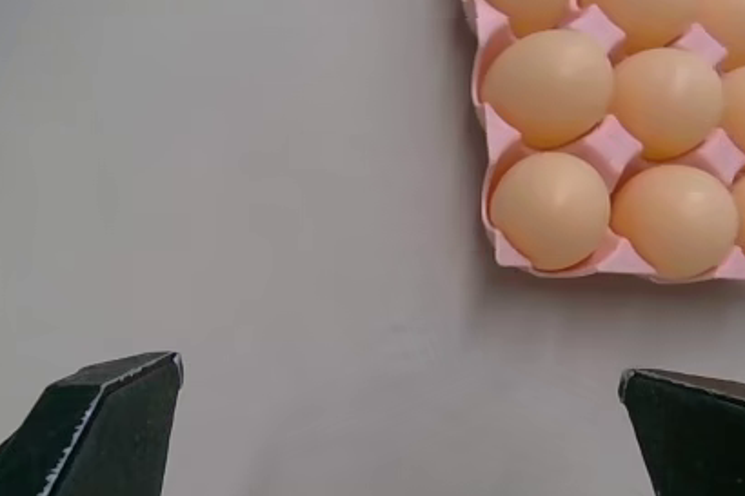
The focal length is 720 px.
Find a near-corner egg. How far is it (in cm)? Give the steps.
Location: (675, 211)
Edge pixels: (636, 176), (721, 260)
Apparent size = √((721 - 636)² + (260 - 176)²) = 120 px
Physical size ≈ 4.0 cm
Distance from the camera = focal length × physical size / apparent size = 720 × 4.0 / 120 = 24.0 cm
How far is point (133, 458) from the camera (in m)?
0.082
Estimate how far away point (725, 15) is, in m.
0.274
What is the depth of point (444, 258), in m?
0.252
